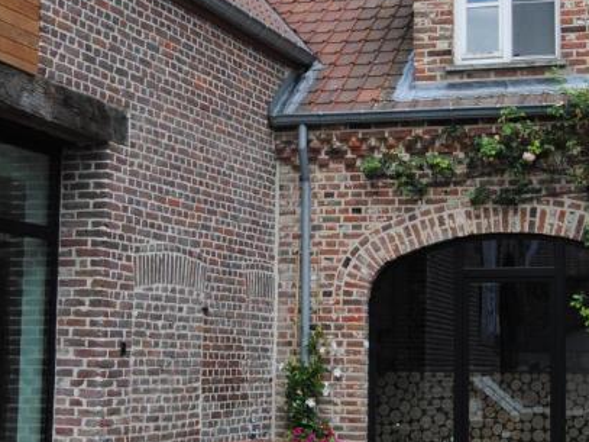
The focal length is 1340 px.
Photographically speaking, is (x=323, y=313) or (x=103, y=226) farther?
(x=323, y=313)

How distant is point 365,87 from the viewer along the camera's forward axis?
1257 centimetres

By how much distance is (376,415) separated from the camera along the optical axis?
12297mm

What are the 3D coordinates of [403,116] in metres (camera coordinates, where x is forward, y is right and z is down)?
(12.08, 0.97, -0.94)

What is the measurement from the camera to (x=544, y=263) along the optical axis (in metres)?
11.9

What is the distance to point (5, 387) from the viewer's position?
9015mm

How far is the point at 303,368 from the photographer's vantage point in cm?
1209

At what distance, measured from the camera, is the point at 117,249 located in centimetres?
958

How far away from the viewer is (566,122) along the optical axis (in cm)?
1166

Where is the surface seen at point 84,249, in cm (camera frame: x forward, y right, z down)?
(945, -149, 20)

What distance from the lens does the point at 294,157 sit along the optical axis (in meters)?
12.6

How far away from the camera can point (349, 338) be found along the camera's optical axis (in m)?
12.3

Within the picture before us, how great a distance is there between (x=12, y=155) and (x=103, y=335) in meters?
1.41

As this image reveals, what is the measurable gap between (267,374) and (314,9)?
408cm

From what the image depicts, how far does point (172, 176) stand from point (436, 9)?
11.2ft

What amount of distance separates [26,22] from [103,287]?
199cm

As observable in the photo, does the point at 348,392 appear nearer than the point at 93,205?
No

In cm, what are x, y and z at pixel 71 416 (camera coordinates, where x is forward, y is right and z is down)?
(931, -155, 136)

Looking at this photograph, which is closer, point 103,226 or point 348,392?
point 103,226

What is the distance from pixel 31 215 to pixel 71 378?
118cm

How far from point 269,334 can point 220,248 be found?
1.37 meters
